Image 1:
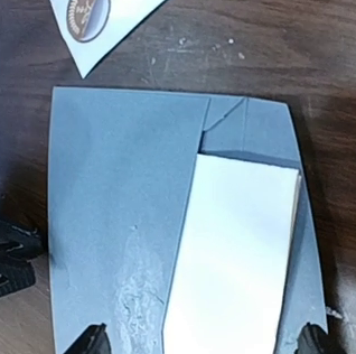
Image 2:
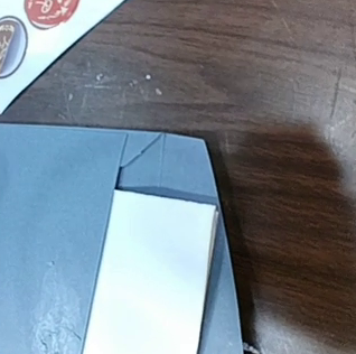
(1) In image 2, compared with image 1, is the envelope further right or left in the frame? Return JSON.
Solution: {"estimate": "left"}
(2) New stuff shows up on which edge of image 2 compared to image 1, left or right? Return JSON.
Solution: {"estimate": "right"}
